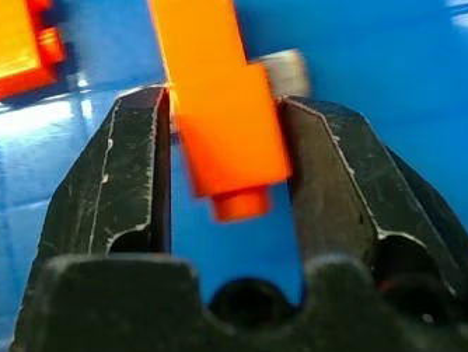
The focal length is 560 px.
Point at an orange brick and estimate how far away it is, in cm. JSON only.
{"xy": [212, 93], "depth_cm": 10.3}
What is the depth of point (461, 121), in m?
0.142
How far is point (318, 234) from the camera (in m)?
0.092
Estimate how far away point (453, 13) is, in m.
0.149
